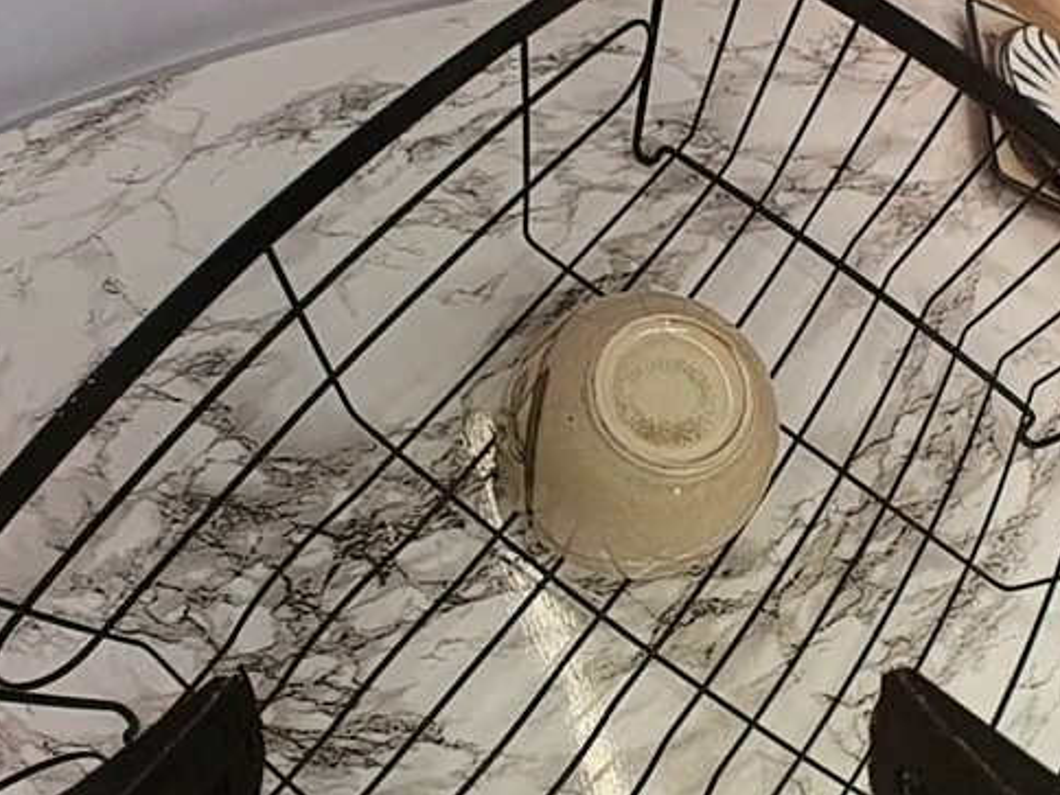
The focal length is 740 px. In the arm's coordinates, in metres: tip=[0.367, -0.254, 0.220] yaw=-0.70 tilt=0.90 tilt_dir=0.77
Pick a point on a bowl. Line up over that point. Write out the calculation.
Bowl: at (638, 423)
Where the gripper would land: (505, 696)
Gap right in the picture ≈ 0.041 m
Gap up in the picture ≈ 0.091 m
Picture right, in the arm's axes = (cos(yaw), sin(yaw)) = (cos(-0.70), sin(-0.70)) = (0.765, -0.644)
Picture up, in the arm's axes = (-sin(yaw), cos(yaw)) = (0.644, 0.765)
Move = gap right × picture right + gap up × picture up = 0.041 × (0.765, -0.644) + 0.091 × (0.644, 0.765) = (0.090, 0.043) m
New position = tip + move = (0.367, -0.254) + (0.090, 0.043) = (0.457, -0.211) m
Distance to move = √(0.090² + 0.043²) = 0.100 m
Lined up before the move (within 0.02 m)? 0.100 ≥ 0.02, so no
